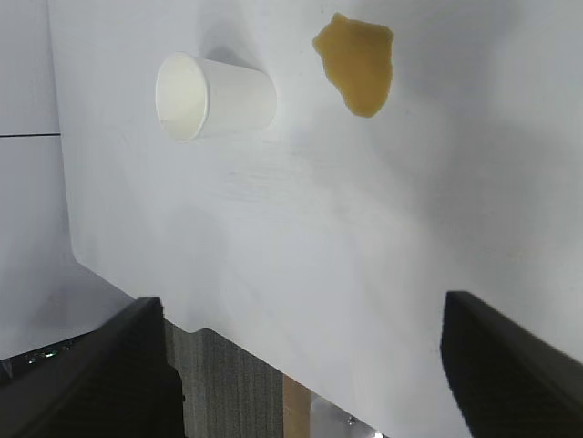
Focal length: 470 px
camera range to the spot at pixel (x=201, y=36) = 46 centimeters.
distance between the spot at pixel (x=534, y=380) and the spot at pixel (x=296, y=425) = 39 centimeters.
d(the spot at pixel (x=201, y=36), the spot at pixel (x=221, y=239)) = 20 centimeters.
the spot at pixel (x=80, y=250) / the spot at pixel (x=261, y=199) distance = 44 centimeters.
